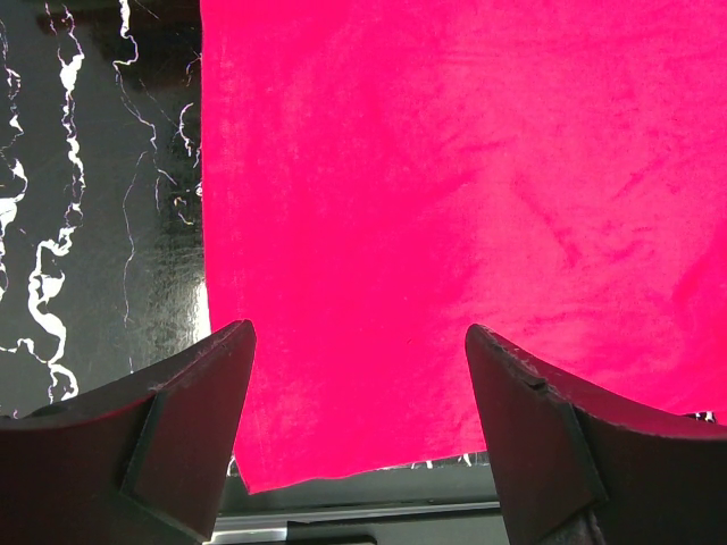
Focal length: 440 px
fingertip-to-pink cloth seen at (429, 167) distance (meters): 0.25
